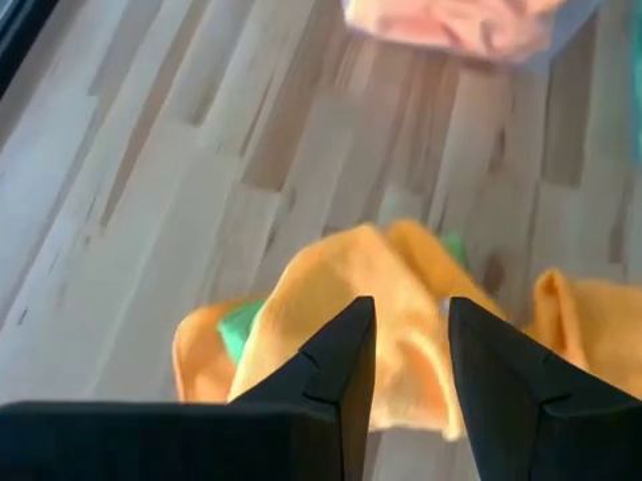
which side of the image does the green cloth at (236, 322) need to move toward to line up with the gripper?
1) right
2) left
1
As seen in this image, should the gripper go down or up to get clear of the green cloth at (236, 322)?
1) down
2) up
2
